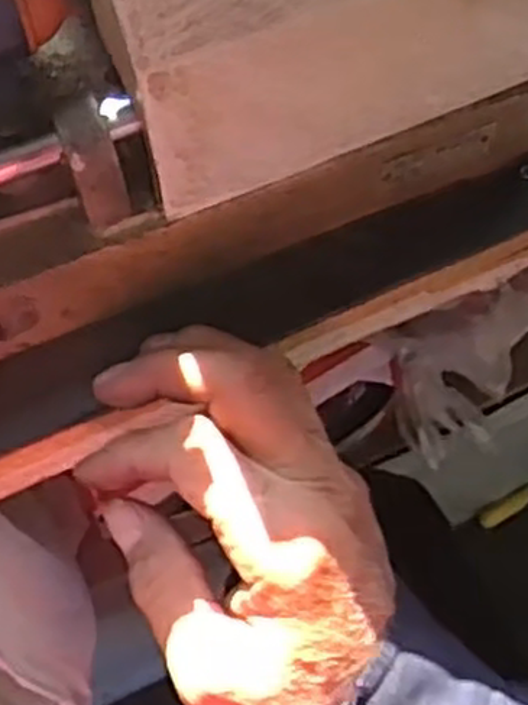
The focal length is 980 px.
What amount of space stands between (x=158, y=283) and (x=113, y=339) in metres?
0.026

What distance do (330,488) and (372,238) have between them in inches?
3.79

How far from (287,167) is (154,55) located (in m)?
0.074

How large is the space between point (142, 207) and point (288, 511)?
105 millimetres

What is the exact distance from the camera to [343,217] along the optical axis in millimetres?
356

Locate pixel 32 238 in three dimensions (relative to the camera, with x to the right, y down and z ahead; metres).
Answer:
(-0.075, -0.037, 0.314)

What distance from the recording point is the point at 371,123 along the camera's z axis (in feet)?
1.027

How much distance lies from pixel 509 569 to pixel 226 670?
776 mm

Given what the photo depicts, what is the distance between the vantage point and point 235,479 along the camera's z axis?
306mm

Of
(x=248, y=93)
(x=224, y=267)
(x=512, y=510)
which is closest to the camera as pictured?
(x=248, y=93)

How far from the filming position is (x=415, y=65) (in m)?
0.297

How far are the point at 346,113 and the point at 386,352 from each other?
373 millimetres

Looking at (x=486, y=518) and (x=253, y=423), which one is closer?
(x=253, y=423)

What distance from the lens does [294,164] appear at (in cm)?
31.5

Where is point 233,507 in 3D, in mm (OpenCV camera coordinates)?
(-9, 46, 305)

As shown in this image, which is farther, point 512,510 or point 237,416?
point 512,510

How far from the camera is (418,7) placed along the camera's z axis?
278 mm

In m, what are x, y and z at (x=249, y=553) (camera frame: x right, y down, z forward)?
(-0.005, 0.059, 0.303)

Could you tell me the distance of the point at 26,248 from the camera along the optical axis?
12.32 inches

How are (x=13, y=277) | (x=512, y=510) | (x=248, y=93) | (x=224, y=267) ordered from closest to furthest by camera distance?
(x=248, y=93)
(x=13, y=277)
(x=224, y=267)
(x=512, y=510)

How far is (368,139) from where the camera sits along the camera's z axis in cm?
32.0

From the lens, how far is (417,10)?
0.279 m

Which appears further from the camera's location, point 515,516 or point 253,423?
point 515,516
